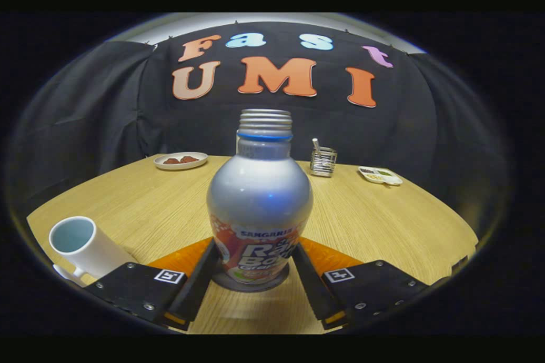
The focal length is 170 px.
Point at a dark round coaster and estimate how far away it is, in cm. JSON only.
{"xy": [224, 282], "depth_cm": 14.0}
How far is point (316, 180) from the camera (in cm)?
49.0
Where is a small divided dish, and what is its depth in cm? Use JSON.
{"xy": [380, 175], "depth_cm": 50.2}
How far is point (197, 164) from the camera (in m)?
0.57
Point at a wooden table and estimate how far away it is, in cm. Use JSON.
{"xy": [372, 221], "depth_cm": 26.2}
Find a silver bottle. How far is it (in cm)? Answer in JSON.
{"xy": [260, 194], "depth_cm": 8.7}
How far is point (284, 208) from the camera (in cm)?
8.8
